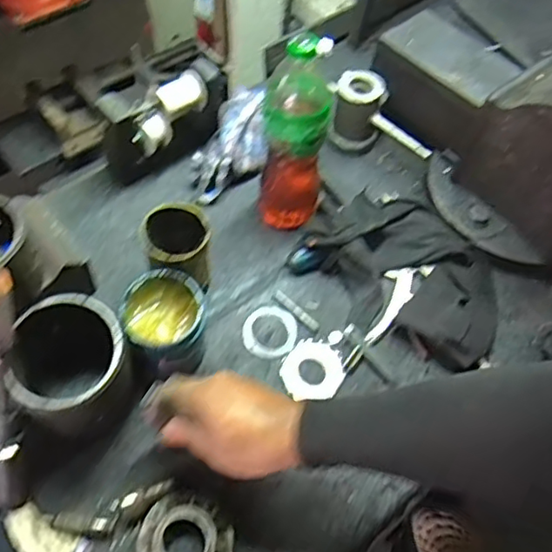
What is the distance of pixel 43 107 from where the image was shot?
993 mm

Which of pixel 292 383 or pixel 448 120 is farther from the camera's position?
pixel 448 120

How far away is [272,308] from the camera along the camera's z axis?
731mm

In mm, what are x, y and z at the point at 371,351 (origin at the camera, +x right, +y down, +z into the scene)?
(111, 86, 705)

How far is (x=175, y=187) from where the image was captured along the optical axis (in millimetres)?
809

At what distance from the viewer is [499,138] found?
0.715 meters

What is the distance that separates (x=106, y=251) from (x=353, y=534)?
0.439 m

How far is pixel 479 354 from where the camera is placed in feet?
2.265

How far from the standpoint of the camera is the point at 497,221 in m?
0.781

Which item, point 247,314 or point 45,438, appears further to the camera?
point 247,314

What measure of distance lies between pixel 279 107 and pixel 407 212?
0.232 m

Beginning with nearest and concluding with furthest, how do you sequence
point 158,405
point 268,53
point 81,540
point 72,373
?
point 158,405, point 81,540, point 72,373, point 268,53

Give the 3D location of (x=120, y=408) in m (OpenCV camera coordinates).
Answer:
(-0.158, 0.133, 0.605)

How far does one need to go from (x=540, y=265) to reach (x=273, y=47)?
526 mm

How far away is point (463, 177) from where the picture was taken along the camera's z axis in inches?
31.86

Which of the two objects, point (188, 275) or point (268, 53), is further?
point (268, 53)

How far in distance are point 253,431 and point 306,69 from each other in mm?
389

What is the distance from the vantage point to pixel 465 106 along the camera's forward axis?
74.6 cm

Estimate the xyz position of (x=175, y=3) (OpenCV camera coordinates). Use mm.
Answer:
(-219, -594, 1228)

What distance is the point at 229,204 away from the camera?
80.5 centimetres

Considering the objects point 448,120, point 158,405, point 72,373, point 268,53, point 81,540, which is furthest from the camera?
point 268,53

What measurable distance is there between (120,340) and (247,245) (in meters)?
0.254

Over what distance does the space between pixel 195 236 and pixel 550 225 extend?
1.411ft
